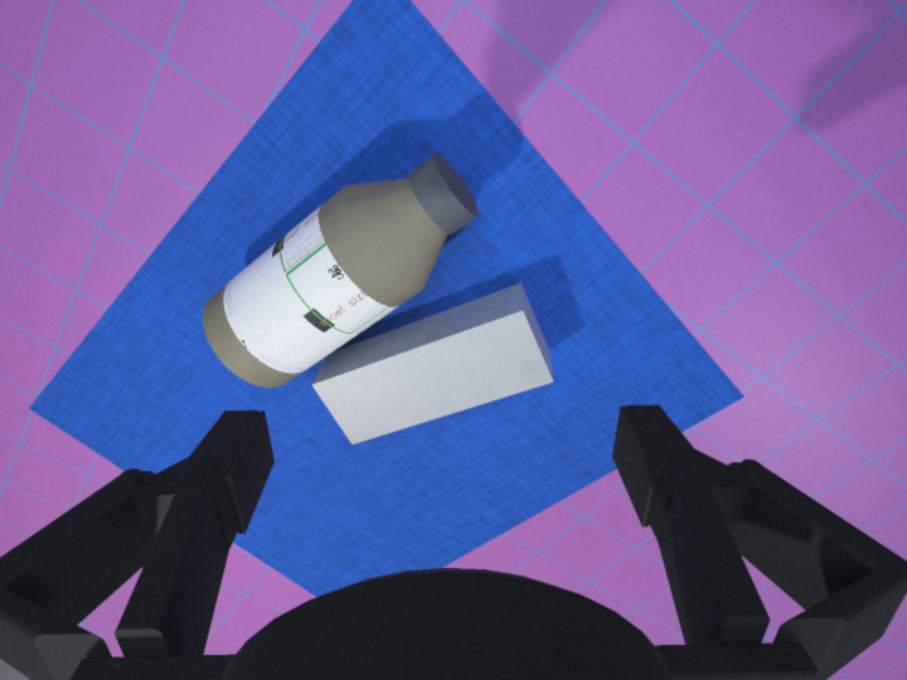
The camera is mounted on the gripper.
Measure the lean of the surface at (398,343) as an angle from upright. 0 degrees
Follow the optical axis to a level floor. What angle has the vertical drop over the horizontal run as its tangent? 59 degrees
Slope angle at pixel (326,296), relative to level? 0 degrees
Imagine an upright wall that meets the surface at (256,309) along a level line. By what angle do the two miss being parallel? 62 degrees
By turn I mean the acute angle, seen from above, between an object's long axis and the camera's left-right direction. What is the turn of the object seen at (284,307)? 38 degrees
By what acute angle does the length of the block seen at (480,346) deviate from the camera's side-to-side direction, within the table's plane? 24 degrees
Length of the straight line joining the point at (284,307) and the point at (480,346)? 8.9 centimeters
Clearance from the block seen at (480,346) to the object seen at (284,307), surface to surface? 0.8 centimeters
